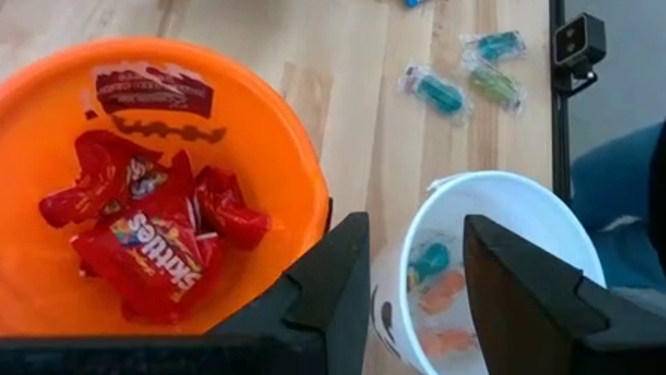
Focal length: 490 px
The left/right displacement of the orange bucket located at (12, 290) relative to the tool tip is 18.1 centimetres left.
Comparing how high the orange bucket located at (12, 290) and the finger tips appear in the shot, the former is lower.
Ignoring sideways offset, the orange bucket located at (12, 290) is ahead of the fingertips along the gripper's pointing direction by 9.3 centimetres.
